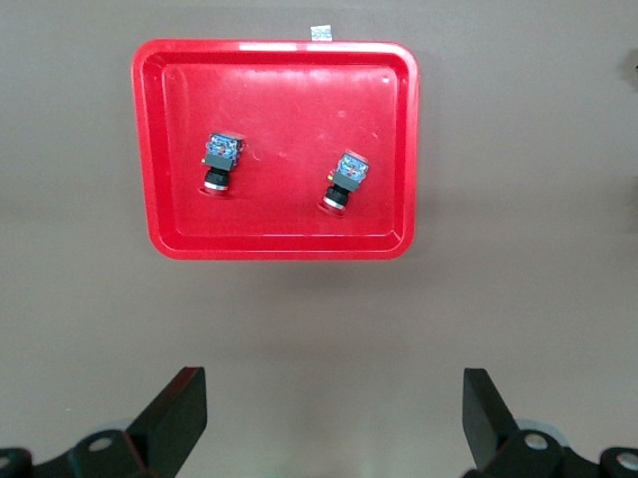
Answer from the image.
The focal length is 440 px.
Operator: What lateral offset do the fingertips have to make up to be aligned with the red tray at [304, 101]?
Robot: left by 63 mm
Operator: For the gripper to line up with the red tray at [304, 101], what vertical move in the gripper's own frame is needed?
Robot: up by 166 mm
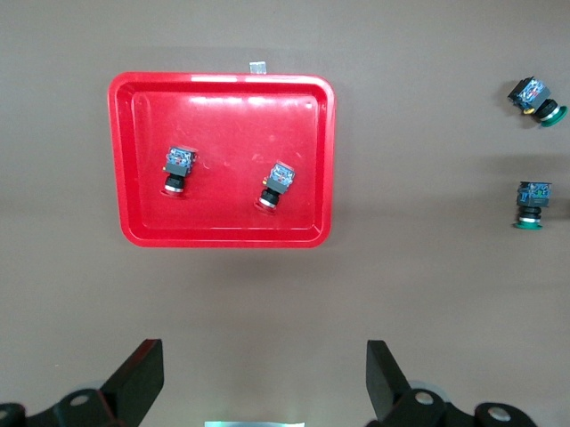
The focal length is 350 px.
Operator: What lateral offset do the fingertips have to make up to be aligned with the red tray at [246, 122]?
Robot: left by 55 mm
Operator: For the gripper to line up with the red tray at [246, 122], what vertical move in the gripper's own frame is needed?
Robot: up by 177 mm
